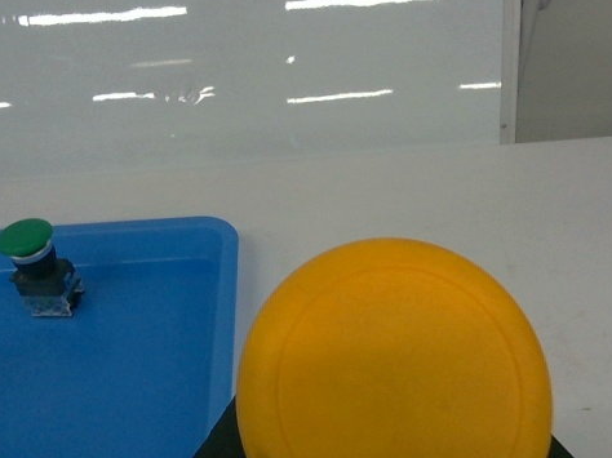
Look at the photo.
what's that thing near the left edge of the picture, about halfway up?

a small black object with a round green top

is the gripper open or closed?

can't tell, its fingers aren't clearly visible.

Tell me how far into the scene the round orange-yellow button @ column 394, row 383 sits, measured from the camera. Reply in plain English.

About 2.5 inches.

What is the distance between the camera and the spot at pixel column 362, row 398? Reply in plain English.

That's 2.5 inches.

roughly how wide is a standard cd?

about 12 cm across

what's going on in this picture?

a big round orange-yellow dome fills the bottom middle of the view, with a blue tray holding a small green-topped black object to the left, all on a whitish surface.

